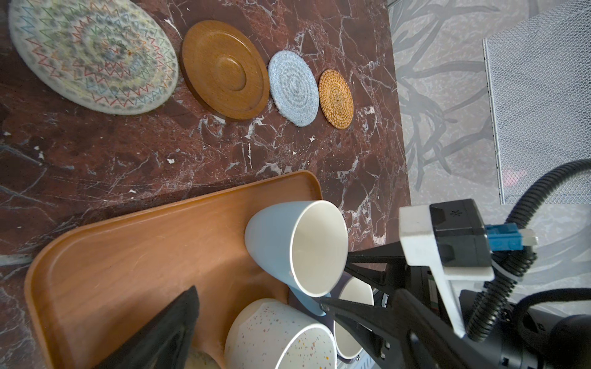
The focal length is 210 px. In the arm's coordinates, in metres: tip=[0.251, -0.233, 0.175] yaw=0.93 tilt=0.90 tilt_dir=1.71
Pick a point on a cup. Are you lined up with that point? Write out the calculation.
Cup: pixel (275, 337)
Going straight down, the gripper lands at: (186, 252)
Gap right in the picture ≈ 0.055 m
Gap up in the picture ≈ -0.066 m
Picture right, in the arm's axes = (cos(yaw), sin(yaw)) = (cos(0.93), sin(0.93)) = (0.598, 0.802)
Picture up, in the arm's axes = (-sin(yaw), cos(yaw)) = (-0.802, 0.598)
Move = gap right × picture right + gap up × picture up = 0.055 × (0.598, 0.802) + (-0.066) × (-0.802, 0.598) = (0.086, 0.005) m
New position = tip + move = (0.251, -0.233) + (0.086, 0.005) = (0.337, -0.228) m
Length of the move = √(0.086² + 0.005²) = 0.086 m
Lined up (within 0.02 m)? 0.086 ≥ 0.02, so no
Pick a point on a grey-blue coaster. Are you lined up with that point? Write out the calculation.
Grey-blue coaster: pixel (292, 81)
Going straight down, the gripper lands at: (186, 252)
Gap right in the picture ≈ 0.137 m
Gap up in the picture ≈ 0.227 m
Picture right, in the arm's axes = (cos(yaw), sin(yaw)) = (cos(0.93), sin(0.93)) = (0.598, 0.802)
Picture up, in the arm's axes = (-sin(yaw), cos(yaw)) = (-0.802, 0.598)
Move = gap right × picture right + gap up × picture up = 0.137 × (0.598, 0.802) + 0.227 × (-0.802, 0.598) = (-0.100, 0.246) m
New position = tip + move = (0.251, -0.233) + (-0.100, 0.246) = (0.151, 0.013) m
Length of the move = √((-0.100)² + 0.246²) = 0.266 m
Lined up (within 0.02 m)? 0.266 ≥ 0.02, so no
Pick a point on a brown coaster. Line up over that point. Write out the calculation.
Brown coaster: pixel (333, 89)
Going straight down, the gripper lands at: (186, 252)
Gap right in the picture ≈ 0.241 m
Gap up in the picture ≈ 0.255 m
Picture right, in the arm's axes = (cos(yaw), sin(yaw)) = (cos(0.93), sin(0.93)) = (0.598, 0.802)
Picture up, in the arm's axes = (-sin(yaw), cos(yaw)) = (-0.802, 0.598)
Move = gap right × picture right + gap up × picture up = 0.241 × (0.598, 0.802) + 0.255 × (-0.802, 0.598) = (-0.060, 0.346) m
New position = tip + move = (0.251, -0.233) + (-0.060, 0.346) = (0.191, 0.113) m
Length of the move = √((-0.060)² + 0.346²) = 0.351 m
Lined up to begin with (within 0.02 m)? 0.351 ≥ 0.02, so no
